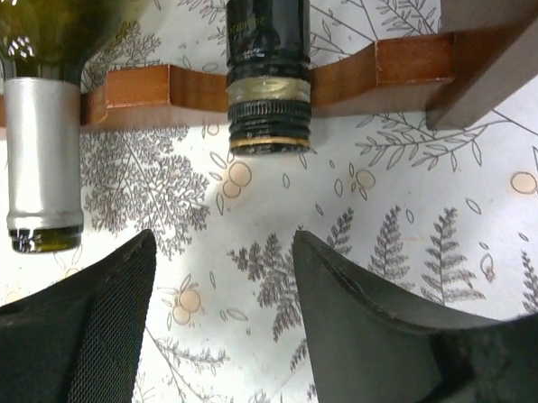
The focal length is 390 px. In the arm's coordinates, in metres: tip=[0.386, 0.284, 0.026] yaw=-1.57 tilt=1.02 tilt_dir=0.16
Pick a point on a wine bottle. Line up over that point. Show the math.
Wine bottle: pixel (267, 5)
Spot straight below the gripper: (238, 239)
Error right in the picture ≈ 0.022 m
Error up in the picture ≈ 0.074 m
Picture right, in the arm's axes = (cos(yaw), sin(yaw)) = (cos(-1.57), sin(-1.57)) = (0.001, -1.000)
Picture up, in the arm's axes = (-sin(yaw), cos(yaw)) = (1.000, 0.001)
Move = error right · picture right + error up · picture up = 0.022 · (0.001, -1.000) + 0.074 · (1.000, 0.001) = (0.074, -0.022) m
Target = tip + move = (0.386, 0.284) + (0.074, -0.022) = (0.460, 0.262) m
Distance to move = √(0.074² + (-0.022)²) = 0.077 m
Lined up to begin with (within 0.02 m)? 0.077 ≥ 0.02, so no
